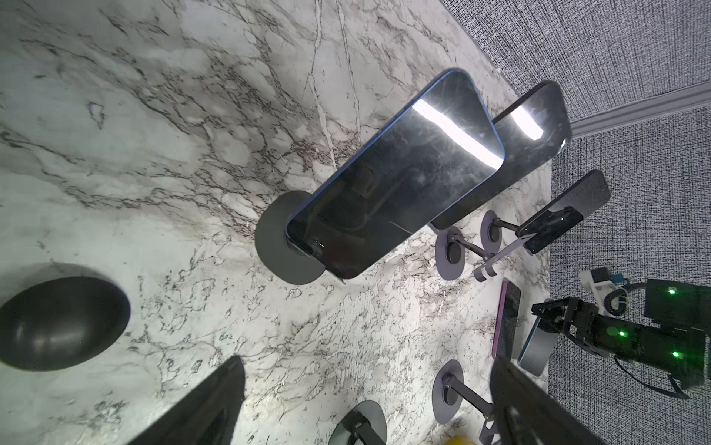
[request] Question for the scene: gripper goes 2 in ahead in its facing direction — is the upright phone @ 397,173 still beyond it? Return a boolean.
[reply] True
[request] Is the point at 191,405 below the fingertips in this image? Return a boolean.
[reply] True
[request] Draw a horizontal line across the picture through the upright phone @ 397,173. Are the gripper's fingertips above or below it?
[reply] Below
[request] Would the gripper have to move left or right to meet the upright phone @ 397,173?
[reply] Right
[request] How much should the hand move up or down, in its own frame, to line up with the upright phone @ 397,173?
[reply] 1.8 in up
